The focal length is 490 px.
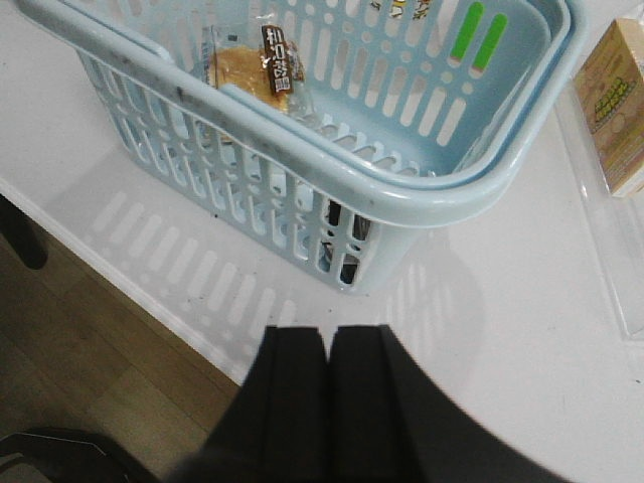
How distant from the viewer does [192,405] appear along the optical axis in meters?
1.09

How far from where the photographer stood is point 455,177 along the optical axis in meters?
0.23

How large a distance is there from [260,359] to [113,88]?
0.950 feet

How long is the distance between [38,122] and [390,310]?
0.35 meters

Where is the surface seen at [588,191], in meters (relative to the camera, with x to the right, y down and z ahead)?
(0.255, -0.036, 0.474)

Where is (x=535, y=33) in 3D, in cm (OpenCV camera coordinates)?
(14.3, -12.9, 32.9)

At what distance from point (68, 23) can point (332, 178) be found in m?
0.16

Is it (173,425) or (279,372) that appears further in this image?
(173,425)

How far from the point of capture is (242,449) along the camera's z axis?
7.4cm

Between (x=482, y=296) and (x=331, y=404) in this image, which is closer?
(x=331, y=404)

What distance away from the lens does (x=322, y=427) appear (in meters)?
0.08

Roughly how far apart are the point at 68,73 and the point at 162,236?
8.31 inches

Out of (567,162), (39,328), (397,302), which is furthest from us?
(39,328)

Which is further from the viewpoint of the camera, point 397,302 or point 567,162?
point 567,162

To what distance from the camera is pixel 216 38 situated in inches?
18.61

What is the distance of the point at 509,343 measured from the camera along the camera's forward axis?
0.39 meters

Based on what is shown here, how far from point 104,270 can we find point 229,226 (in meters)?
0.10

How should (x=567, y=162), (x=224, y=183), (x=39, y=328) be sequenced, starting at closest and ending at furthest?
(x=224, y=183) < (x=567, y=162) < (x=39, y=328)

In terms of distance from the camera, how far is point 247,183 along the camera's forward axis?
0.32m

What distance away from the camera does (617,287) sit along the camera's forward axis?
0.42 metres

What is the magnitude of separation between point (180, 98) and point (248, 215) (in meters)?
0.14

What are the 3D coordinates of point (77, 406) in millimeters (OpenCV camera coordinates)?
(-513, 375, 1064)

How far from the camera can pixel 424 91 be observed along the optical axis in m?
0.42
